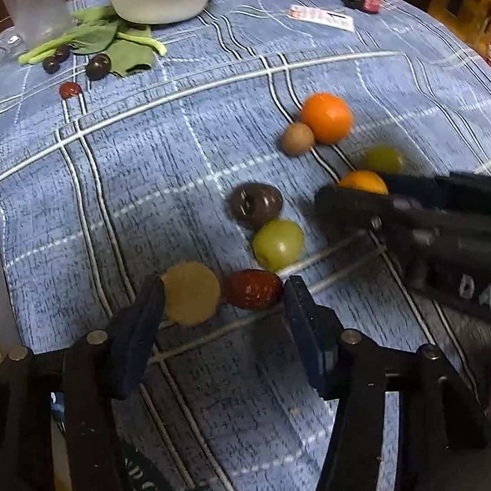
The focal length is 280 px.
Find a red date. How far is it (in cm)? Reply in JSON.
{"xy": [253, 289], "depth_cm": 12.1}
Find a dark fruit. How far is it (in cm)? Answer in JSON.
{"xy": [255, 205], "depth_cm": 14.0}
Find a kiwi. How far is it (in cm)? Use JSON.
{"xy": [297, 138], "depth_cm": 16.3}
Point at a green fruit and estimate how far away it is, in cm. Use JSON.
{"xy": [278, 245], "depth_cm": 12.8}
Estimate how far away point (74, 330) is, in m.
0.13
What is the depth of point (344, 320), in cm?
12.7
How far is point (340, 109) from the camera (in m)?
0.16
